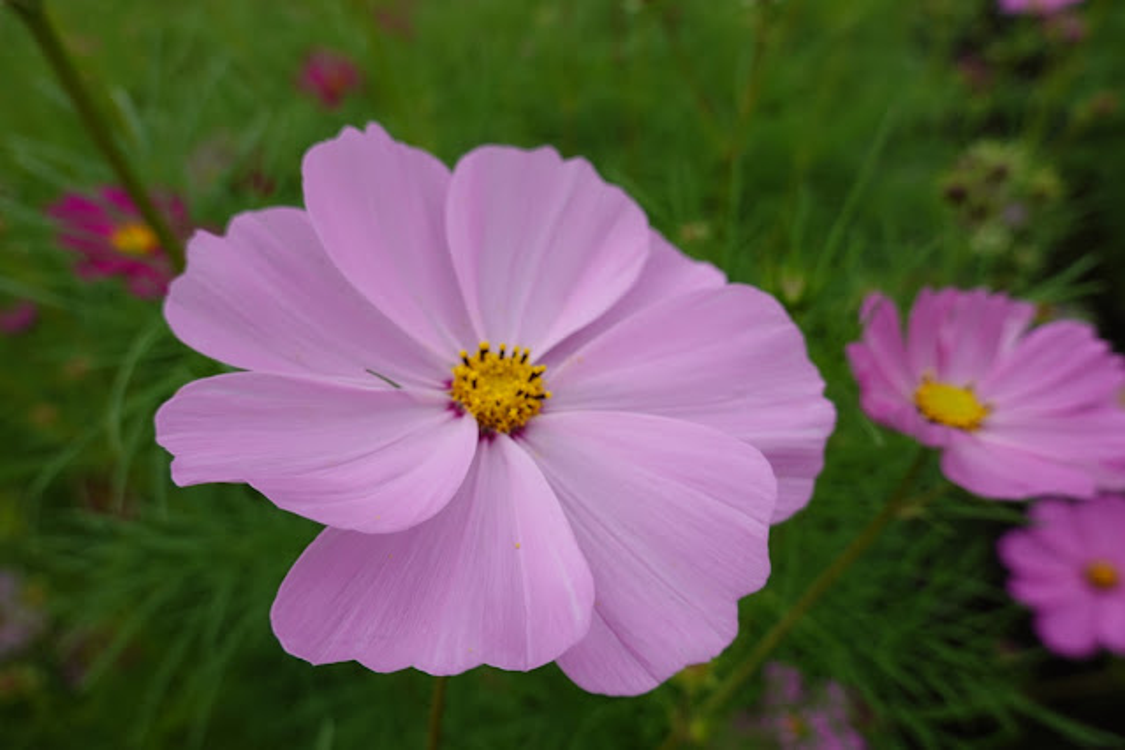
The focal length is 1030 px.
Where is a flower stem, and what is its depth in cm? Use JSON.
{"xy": [816, 592], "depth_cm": 15.2}
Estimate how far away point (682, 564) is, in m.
0.121
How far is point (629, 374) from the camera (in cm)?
13.9
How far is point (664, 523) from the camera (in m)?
0.123
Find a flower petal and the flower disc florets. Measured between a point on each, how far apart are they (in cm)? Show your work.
Flower petal: at (448, 583), depth ≈ 11.6 cm
Flower disc florets: at (499, 388), depth ≈ 13.9 cm
Gap across the image ≈ 2.2 cm
Depth gap = 13.9 - 11.6 = 2.3 cm
Distance = sqrt(gap across the image^2 + depth gap^2) = sqrt(2.2^2 + 2.3^2) = 3.2 cm
